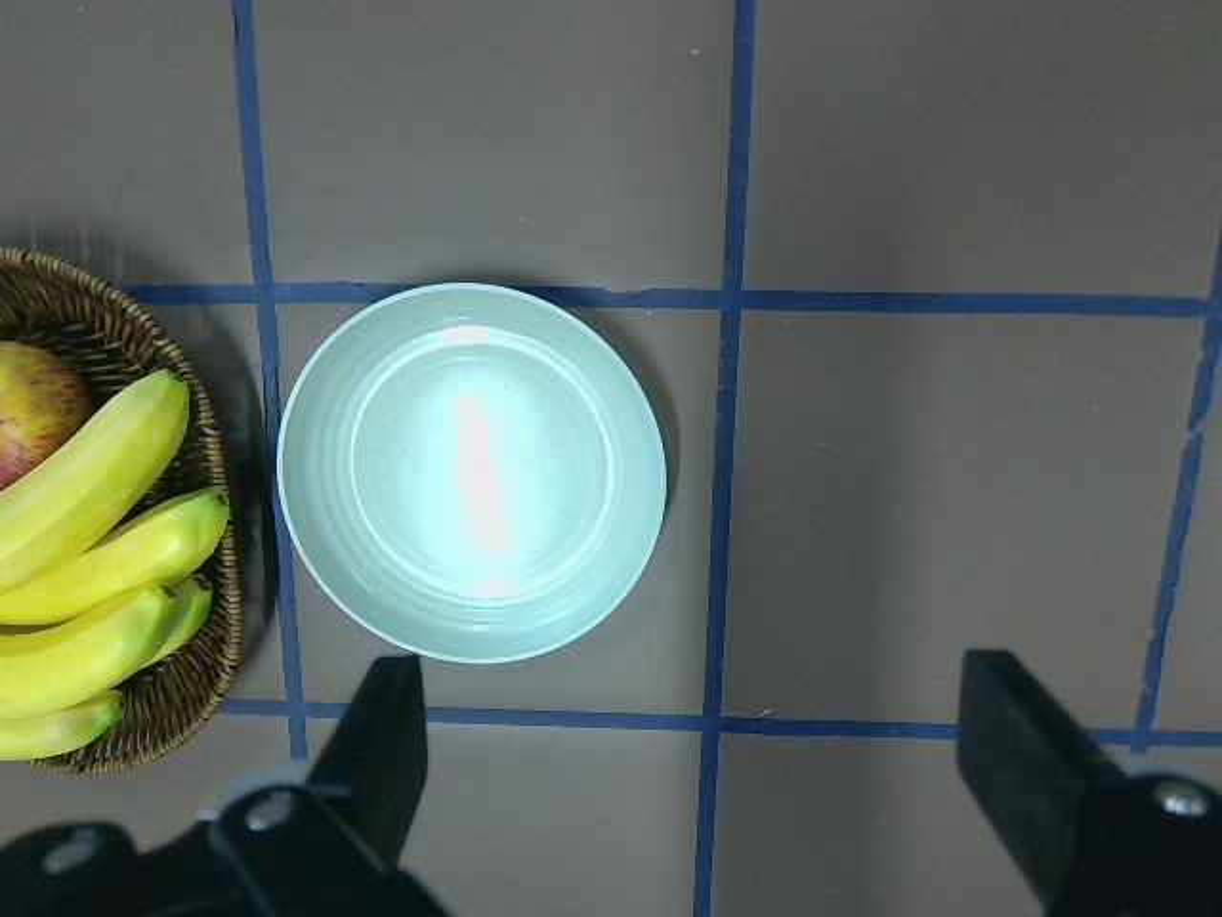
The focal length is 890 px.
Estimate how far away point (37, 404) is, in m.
0.41
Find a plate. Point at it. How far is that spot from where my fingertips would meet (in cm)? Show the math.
Where the fingertips would meet: pixel (690, 672), depth: about 15.9 cm
Plate: pixel (472, 463), depth: about 46.7 cm
Forward = object depth - fingertip depth = 46.7 - 15.9 = 30.8 cm
Right of the fingertips: about -9.2 cm
Down from the fingertips: about -3.5 cm
Total distance = sqrt(forward^2 + right^2 + down^2) = sqrt(30.8^2 + (-9.2)^2 + (-3.5)^2) = 32.3 cm
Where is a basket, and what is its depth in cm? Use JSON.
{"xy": [58, 306], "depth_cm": 44.7}
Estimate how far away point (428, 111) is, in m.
0.43
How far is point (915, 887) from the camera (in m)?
0.53
